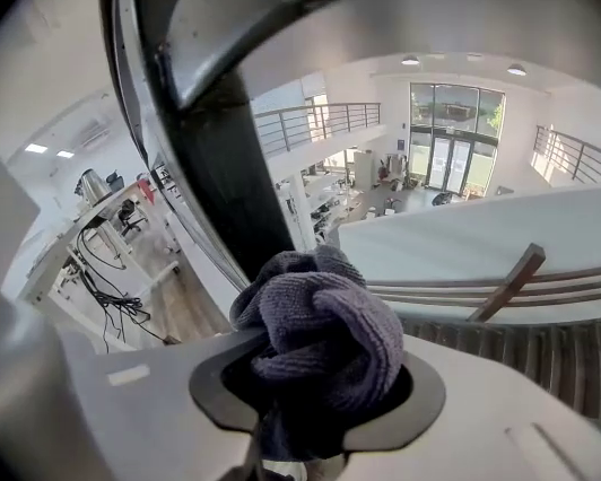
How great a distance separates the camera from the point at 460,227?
0.96m

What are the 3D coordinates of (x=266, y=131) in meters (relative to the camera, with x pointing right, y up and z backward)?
(-0.636, 1.915, -2.744)

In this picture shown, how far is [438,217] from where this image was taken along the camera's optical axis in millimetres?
1061

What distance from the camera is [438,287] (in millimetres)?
1339

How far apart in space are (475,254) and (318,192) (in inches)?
137.33

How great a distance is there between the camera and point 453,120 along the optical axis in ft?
11.04

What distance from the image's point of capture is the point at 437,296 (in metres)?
1.38

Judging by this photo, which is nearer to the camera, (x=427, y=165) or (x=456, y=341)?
(x=456, y=341)

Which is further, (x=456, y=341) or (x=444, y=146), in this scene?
(x=444, y=146)

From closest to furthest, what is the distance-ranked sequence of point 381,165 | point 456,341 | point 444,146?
1. point 456,341
2. point 444,146
3. point 381,165

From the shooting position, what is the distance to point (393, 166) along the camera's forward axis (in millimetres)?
5413

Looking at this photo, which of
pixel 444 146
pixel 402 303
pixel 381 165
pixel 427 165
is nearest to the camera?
pixel 402 303

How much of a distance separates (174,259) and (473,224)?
2.34m

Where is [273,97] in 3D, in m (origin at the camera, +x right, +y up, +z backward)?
(-0.846, 4.074, -4.114)

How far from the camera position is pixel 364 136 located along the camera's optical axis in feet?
13.78

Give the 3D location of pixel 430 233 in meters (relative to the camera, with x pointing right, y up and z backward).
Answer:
(1.066, 0.069, -1.173)

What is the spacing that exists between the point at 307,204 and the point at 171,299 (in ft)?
10.33

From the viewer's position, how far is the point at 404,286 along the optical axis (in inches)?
65.77

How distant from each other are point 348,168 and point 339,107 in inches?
141.30

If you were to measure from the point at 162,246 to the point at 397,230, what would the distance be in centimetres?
229.9

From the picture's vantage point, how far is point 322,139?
11.555 feet

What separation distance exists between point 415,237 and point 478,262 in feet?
1.92

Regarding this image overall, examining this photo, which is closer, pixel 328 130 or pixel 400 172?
pixel 328 130
